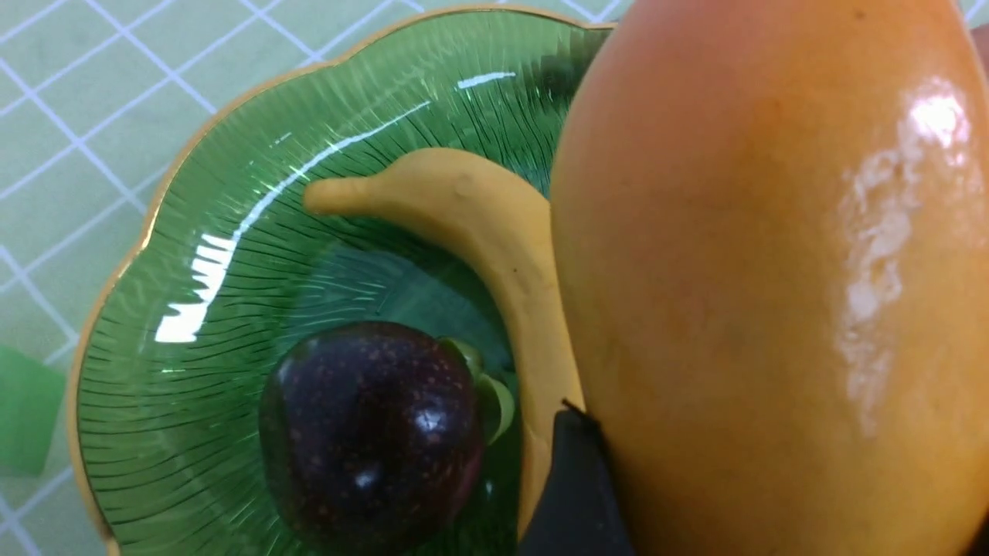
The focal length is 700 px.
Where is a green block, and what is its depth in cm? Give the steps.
Location: (32, 383)
Edge pixels: (33, 360), (33, 475)
Size in the image = 475 - 360 = 115 px
Actual size ≈ 3.4 cm
Depth = focal length * actual size / size in the image = 700 * 3.4 / 115 = 20.7 cm
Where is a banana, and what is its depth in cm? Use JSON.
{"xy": [444, 194], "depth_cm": 20.3}
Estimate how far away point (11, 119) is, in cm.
31.2
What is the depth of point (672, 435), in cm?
8.1
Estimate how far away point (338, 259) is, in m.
0.233
